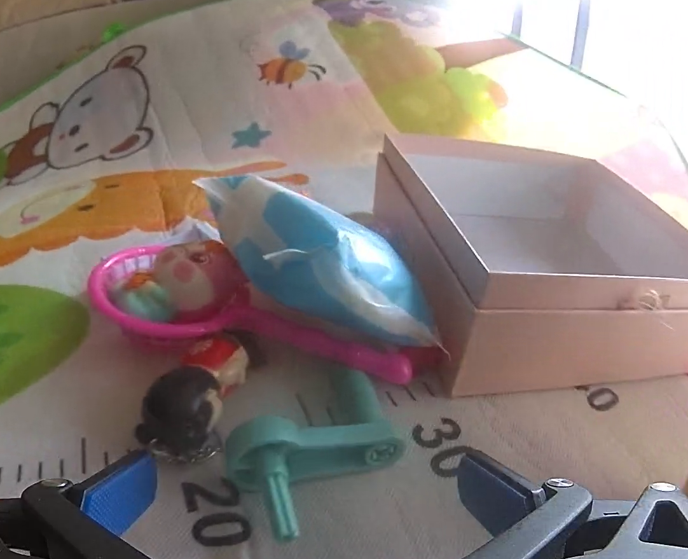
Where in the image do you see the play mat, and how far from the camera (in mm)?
(4, 325), 234 mm

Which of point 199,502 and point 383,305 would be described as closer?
point 199,502

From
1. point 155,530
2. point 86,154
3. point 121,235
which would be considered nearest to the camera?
point 155,530

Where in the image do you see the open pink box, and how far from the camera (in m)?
[589,325], 0.211 m

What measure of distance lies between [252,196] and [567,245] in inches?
10.67

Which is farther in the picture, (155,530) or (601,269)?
(601,269)

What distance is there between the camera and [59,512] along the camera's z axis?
0.225 feet

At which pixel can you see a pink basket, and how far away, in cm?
(151, 299), 20.7 cm

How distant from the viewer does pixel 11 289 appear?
0.26m

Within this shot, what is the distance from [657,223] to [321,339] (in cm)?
26.8

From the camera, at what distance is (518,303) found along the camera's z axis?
0.648 ft

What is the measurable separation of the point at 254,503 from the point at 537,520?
118 mm

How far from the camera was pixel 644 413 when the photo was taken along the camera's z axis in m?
0.22

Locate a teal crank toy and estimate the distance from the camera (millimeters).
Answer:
(313, 449), 164 millimeters

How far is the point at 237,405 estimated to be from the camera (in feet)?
0.67

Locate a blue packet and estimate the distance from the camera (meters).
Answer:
[334,266], 0.178 meters

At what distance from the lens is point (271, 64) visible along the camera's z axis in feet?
1.82

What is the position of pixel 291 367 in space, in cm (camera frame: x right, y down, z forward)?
(-2.5, 4.3, 22.8)

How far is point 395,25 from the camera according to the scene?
56.6 cm

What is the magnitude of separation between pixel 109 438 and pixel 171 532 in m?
0.06

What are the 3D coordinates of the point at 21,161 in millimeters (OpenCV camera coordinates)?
(-463, -190, 566)

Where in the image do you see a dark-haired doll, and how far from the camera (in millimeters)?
(192, 402), 169 millimeters

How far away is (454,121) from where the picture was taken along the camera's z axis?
0.52 m
